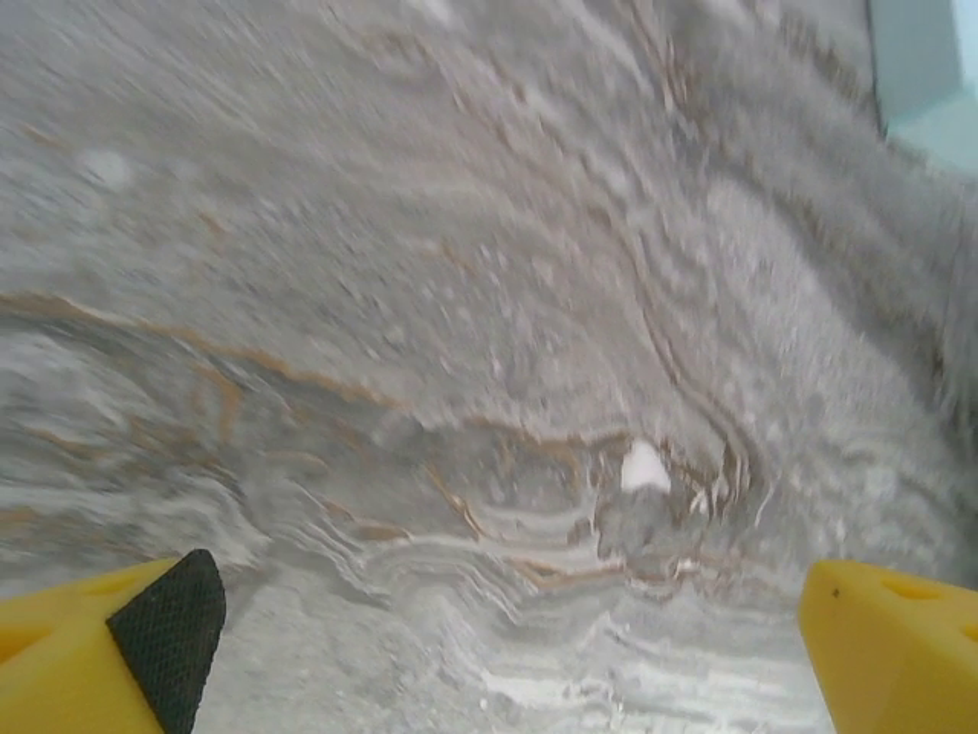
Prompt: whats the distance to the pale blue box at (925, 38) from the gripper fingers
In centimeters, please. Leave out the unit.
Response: 35.7

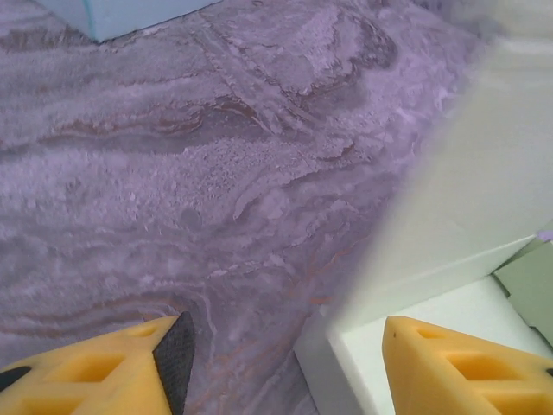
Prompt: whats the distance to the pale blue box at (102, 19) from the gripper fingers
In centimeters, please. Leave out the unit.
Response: 25.8

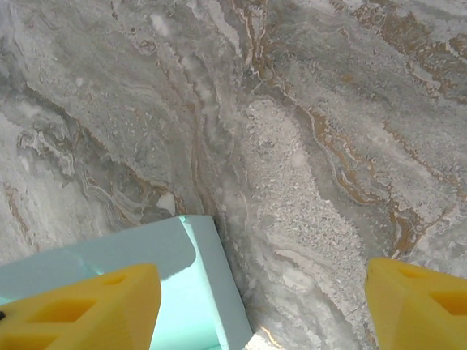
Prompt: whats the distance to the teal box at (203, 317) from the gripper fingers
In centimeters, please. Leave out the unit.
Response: 20.1

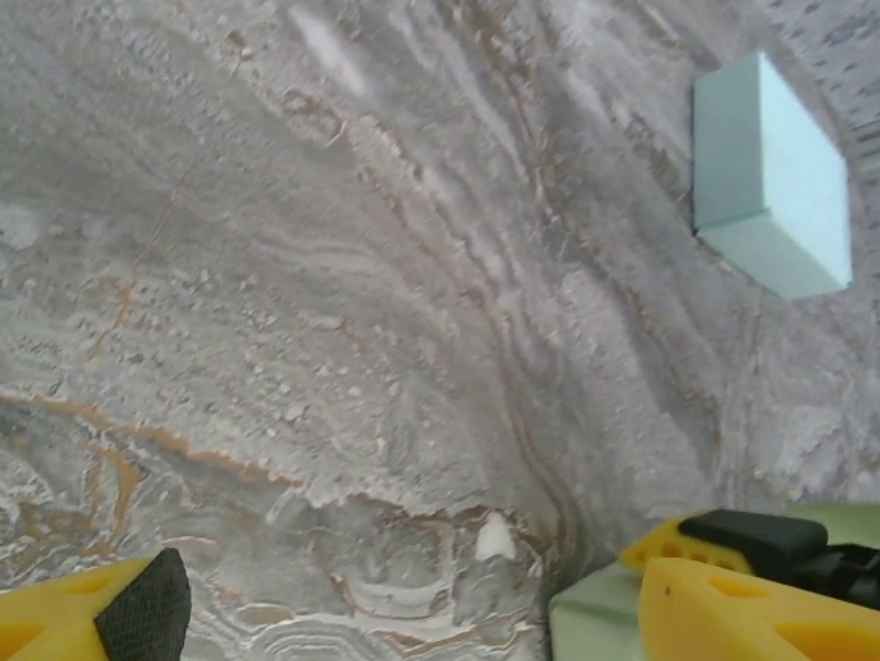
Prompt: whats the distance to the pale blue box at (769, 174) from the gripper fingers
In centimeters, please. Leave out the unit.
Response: 35.0

